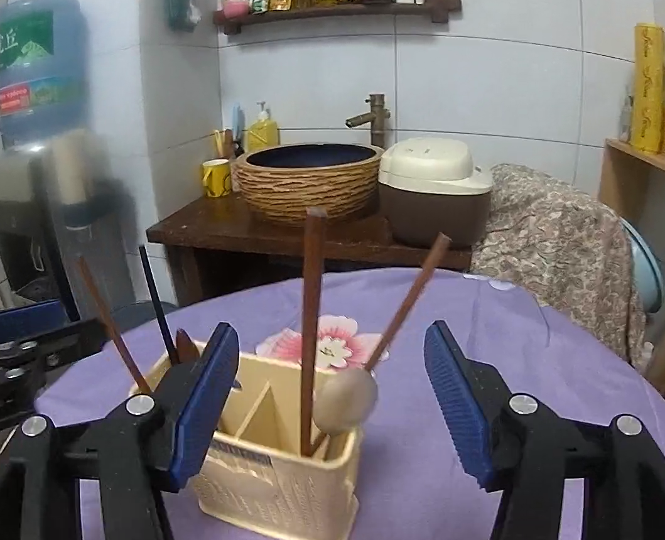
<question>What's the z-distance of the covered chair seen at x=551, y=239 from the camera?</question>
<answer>Its depth is about 67.7 centimetres.</answer>
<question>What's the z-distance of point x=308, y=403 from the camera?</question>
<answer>Its depth is about 18.4 centimetres.</answer>
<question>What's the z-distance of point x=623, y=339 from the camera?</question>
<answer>Its depth is about 72.8 centimetres.</answer>
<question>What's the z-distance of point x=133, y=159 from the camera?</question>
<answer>Its depth is about 90.8 centimetres.</answer>
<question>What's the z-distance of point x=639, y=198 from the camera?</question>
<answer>Its depth is about 97.7 centimetres.</answer>
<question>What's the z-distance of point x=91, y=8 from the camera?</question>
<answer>Its depth is about 72.4 centimetres.</answer>
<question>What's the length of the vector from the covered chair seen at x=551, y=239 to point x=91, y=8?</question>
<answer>Close to 128.6 centimetres.</answer>
